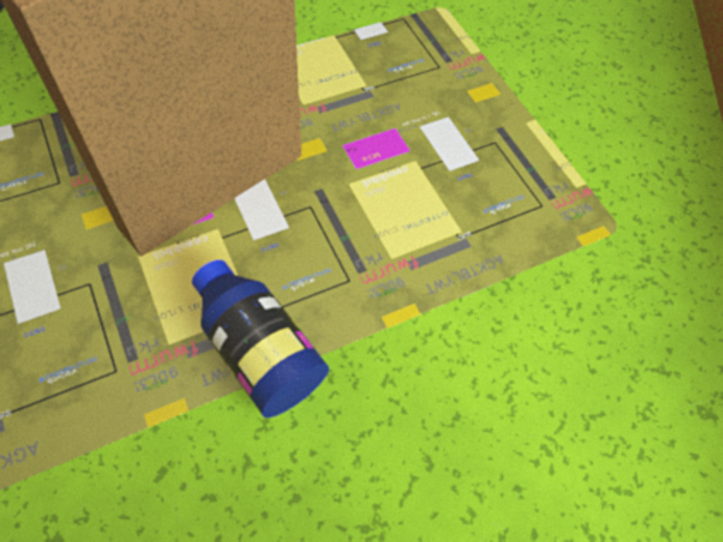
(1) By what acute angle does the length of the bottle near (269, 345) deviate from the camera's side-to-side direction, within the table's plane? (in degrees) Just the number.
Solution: 52
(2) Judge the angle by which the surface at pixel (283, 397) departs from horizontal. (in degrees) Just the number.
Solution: 90
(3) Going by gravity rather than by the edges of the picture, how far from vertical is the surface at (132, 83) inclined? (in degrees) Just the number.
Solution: 0
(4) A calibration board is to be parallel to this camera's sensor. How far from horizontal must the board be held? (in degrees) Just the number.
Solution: 30
